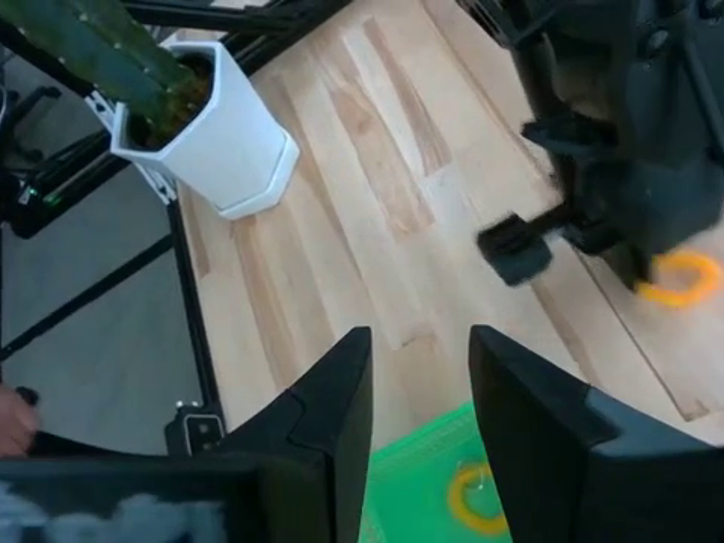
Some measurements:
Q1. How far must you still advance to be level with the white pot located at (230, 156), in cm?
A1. Roughly 38.6 cm.

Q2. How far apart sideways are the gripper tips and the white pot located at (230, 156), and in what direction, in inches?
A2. Roughly 6.3 in left for the white pot located at (230, 156).

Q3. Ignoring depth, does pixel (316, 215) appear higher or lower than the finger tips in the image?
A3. Pixel (316, 215) is higher in the image.

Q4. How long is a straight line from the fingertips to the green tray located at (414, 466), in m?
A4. The fingertips are 0.314 m from the green tray located at (414, 466).

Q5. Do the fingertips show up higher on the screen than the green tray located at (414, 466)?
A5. Yes.

